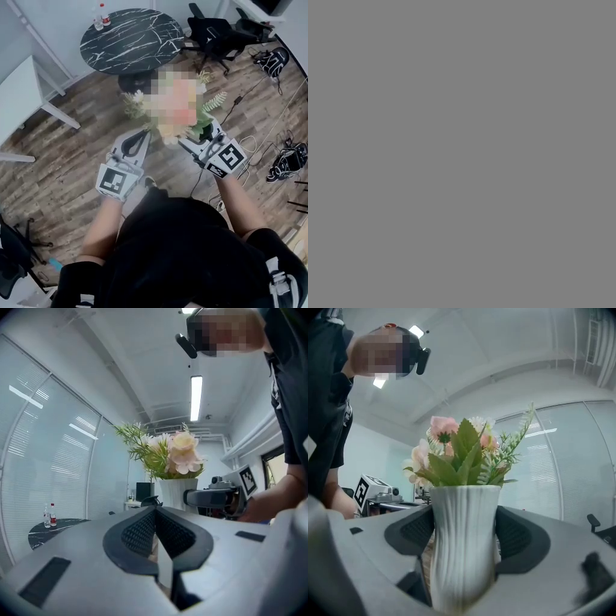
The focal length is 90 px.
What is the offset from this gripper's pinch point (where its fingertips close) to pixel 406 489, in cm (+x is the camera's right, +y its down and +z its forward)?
(-156.1, 72.9, 220.3)

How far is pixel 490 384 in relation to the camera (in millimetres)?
1830

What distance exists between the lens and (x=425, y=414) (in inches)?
104.52

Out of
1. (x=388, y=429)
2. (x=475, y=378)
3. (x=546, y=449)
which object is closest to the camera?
(x=546, y=449)

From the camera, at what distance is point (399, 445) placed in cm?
239.3

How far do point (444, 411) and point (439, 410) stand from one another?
0.242 metres

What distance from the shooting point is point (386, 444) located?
206.5 cm

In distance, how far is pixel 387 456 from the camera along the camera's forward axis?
2.059 meters

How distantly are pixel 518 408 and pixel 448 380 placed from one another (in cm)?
168.3

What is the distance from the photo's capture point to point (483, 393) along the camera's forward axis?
1.873 m

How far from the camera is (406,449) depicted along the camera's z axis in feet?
8.369

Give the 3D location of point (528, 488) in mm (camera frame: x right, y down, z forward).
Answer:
(900, 361, 1057)

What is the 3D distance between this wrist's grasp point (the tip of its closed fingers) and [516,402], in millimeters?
2052

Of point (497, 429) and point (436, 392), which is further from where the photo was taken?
point (436, 392)

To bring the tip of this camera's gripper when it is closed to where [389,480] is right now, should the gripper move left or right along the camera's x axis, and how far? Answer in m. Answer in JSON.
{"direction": "left", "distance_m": 1.891}

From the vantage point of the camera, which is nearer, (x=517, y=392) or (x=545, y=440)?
(x=545, y=440)

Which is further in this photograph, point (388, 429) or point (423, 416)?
point (423, 416)

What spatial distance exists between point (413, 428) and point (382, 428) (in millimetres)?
1041

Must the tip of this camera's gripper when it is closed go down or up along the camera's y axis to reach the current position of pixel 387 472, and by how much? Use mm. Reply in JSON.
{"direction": "down", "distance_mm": 229}

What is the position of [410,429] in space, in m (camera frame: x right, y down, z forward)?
(-1.762, -1.098, 2.778)

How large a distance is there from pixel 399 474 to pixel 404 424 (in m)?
1.641

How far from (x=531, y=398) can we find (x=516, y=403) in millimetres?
317

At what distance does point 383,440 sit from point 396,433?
47.7 centimetres

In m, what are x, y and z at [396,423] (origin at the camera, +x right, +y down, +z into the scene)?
(-2.066, -1.203, 2.393)

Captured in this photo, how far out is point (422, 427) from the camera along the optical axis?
293.8cm

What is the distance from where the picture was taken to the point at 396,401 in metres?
2.002

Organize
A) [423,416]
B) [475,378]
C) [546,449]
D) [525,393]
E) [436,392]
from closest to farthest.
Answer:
[546,449] < [525,393] < [475,378] < [436,392] < [423,416]
